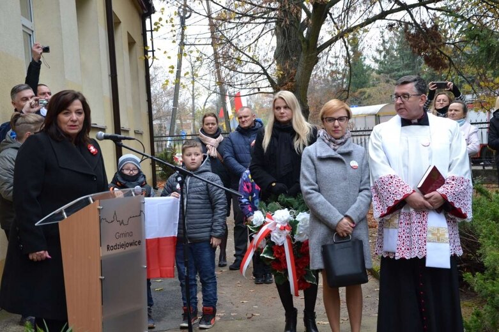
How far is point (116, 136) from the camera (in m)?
4.11
